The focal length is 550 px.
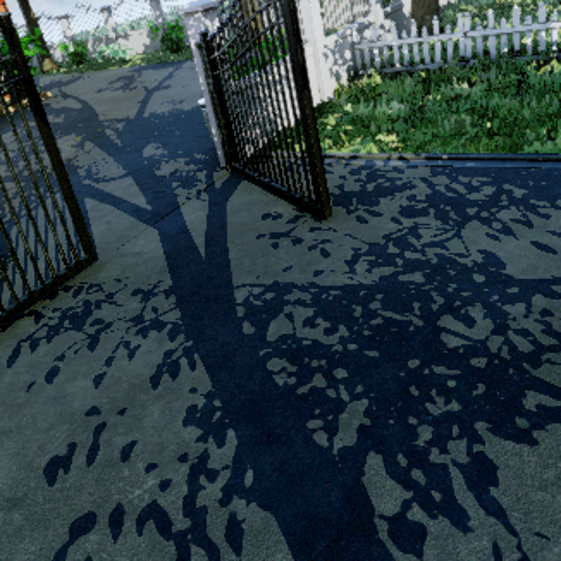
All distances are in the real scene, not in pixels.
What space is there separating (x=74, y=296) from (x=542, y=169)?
18.6 feet

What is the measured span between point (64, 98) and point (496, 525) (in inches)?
750

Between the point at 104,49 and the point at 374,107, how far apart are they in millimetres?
18141

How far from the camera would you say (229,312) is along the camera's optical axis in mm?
5257

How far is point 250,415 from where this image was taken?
413cm

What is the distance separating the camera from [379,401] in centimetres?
401

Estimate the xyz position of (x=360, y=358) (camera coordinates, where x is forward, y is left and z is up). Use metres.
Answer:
(4.40, -0.61, -0.56)

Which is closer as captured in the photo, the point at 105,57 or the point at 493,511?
the point at 493,511

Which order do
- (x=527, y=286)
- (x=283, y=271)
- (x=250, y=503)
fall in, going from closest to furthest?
(x=250, y=503), (x=527, y=286), (x=283, y=271)

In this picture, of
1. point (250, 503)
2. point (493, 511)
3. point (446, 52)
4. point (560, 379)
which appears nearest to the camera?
point (493, 511)

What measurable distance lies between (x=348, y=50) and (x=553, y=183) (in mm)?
6924

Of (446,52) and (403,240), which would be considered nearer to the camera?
(403,240)

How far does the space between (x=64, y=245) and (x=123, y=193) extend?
1.65m

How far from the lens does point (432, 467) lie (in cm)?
351

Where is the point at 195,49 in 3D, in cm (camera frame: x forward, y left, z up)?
(777, 128, 348)

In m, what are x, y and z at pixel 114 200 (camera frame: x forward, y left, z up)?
(8.45, 2.60, 1.29)

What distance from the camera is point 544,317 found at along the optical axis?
4392 millimetres

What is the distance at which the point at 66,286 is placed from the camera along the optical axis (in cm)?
632

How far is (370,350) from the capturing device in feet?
14.6

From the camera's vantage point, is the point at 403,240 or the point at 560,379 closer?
the point at 560,379

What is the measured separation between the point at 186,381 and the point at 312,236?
2.37 metres

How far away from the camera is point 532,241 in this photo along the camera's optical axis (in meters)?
5.30

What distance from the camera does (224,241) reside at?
652cm
